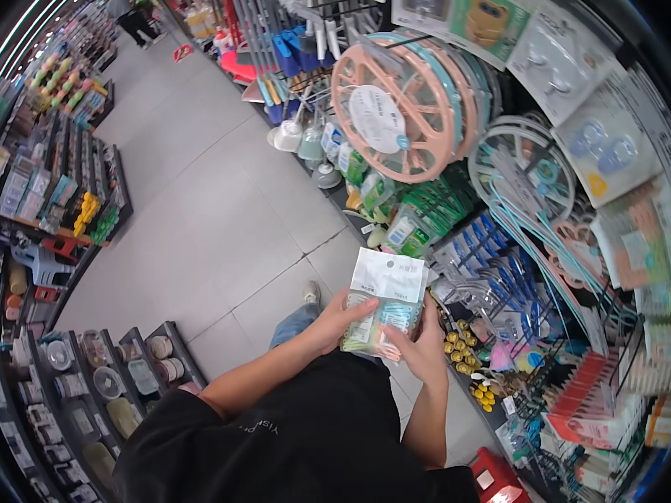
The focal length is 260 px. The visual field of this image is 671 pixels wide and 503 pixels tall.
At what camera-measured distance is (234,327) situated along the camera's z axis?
1.517 meters

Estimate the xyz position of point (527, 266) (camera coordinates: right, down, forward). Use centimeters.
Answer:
(63.3, 4.6, 67.2)

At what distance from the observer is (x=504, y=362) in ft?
2.459

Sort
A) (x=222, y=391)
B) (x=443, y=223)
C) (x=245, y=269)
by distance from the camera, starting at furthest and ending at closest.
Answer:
(x=245, y=269) → (x=443, y=223) → (x=222, y=391)

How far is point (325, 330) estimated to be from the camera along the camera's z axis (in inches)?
14.25

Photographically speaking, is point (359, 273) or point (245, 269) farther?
point (245, 269)

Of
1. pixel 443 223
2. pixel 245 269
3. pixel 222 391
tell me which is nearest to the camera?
pixel 222 391

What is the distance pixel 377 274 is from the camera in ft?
1.208

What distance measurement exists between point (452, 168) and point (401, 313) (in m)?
0.666

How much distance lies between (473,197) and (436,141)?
0.467 metres

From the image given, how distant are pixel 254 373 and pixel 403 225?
64.7cm

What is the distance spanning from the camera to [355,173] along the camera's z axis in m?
0.939

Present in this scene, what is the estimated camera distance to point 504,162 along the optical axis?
266mm

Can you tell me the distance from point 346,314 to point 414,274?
113 mm

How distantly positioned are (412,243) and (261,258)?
111.5 centimetres

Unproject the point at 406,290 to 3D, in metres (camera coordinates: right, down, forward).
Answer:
(0.099, 0.054, 0.348)

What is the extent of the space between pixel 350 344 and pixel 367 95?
490 millimetres

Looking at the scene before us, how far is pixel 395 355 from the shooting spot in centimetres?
36.9

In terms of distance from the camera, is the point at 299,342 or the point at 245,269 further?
the point at 245,269

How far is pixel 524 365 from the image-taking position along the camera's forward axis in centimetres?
72.5

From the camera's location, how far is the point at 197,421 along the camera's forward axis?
0.220 m

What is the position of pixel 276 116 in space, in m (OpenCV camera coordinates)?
(-0.316, -0.739, 1.245)
